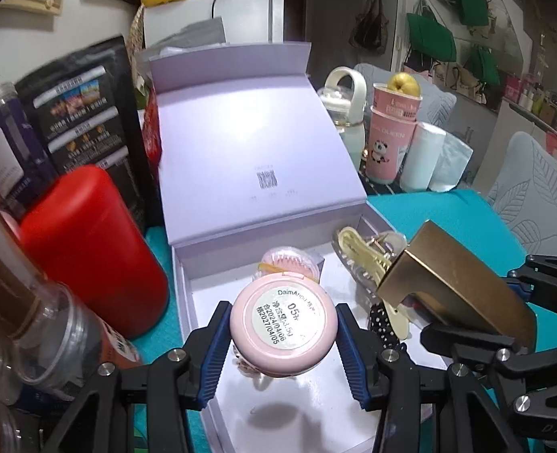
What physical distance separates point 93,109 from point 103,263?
0.167 metres

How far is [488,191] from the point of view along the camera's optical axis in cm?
128.8

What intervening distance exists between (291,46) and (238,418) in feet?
1.428

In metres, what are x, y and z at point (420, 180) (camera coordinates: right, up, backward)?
(0.262, 0.090, -0.399)

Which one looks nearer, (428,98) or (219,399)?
(219,399)

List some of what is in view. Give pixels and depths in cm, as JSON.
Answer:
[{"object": "red canister", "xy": [93, 253], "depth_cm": 14.3}, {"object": "labelled pink compact", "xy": [284, 330], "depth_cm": 9.7}, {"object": "open lilac box", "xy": [266, 165], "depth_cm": 26.3}]

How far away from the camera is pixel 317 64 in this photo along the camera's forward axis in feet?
9.123

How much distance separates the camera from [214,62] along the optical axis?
27.2 cm

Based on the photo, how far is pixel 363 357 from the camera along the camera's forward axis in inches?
2.93

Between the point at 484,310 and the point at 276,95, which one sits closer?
the point at 484,310

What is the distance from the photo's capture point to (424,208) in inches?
14.07

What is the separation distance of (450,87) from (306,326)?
2.515 meters

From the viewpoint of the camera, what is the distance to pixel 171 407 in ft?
0.163

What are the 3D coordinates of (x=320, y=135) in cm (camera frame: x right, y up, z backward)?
(5.1, 11.4, -29.1)

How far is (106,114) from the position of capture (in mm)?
196

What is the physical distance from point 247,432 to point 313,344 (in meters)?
0.132

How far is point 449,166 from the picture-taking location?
37.4cm

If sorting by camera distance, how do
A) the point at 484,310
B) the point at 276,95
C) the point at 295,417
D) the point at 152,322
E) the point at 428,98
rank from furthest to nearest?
the point at 428,98
the point at 276,95
the point at 152,322
the point at 295,417
the point at 484,310
